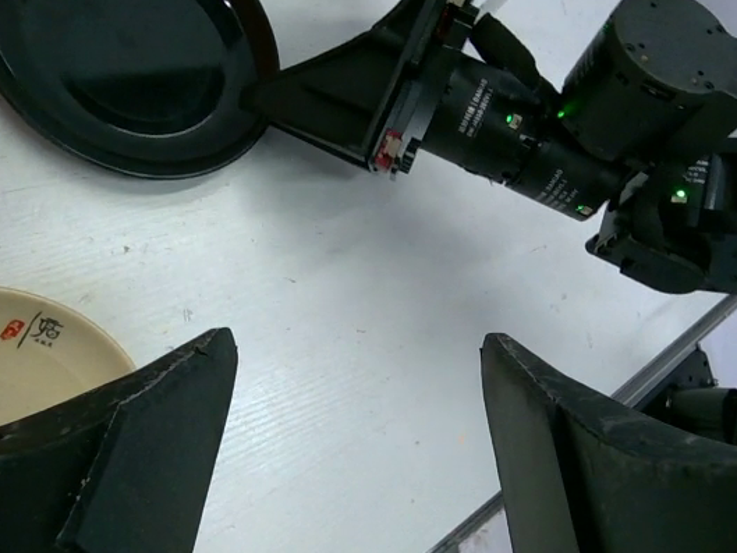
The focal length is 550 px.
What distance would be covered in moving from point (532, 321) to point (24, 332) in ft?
1.176

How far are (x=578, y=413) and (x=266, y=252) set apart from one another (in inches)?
10.11

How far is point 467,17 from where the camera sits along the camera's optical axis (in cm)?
26.7

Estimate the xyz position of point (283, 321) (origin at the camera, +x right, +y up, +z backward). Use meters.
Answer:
(-0.050, -0.026, -0.324)

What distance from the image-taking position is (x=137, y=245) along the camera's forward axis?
0.282 meters

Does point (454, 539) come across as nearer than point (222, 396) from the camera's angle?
No

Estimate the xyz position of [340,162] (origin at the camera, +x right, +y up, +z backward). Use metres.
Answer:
(-0.018, 0.075, -0.361)

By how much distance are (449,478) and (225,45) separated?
0.314 m

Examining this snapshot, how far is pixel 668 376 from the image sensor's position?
1.811 feet

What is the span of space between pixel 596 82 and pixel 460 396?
0.236 meters

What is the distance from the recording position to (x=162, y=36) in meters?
0.297

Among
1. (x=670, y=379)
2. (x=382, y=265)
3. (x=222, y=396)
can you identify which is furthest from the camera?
(x=670, y=379)

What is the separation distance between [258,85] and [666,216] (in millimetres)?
225

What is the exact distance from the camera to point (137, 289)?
0.915ft

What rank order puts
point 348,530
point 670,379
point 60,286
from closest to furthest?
point 60,286 → point 348,530 → point 670,379

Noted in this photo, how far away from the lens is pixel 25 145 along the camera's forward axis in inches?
10.18

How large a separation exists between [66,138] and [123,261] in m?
0.063

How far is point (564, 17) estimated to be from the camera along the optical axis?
0.540m

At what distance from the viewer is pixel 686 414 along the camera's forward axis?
0.520 metres

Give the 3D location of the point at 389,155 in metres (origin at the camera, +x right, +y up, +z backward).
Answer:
(0.011, 0.062, -0.279)

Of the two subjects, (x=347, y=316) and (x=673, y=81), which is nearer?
(x=673, y=81)

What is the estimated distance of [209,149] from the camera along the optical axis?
299 millimetres
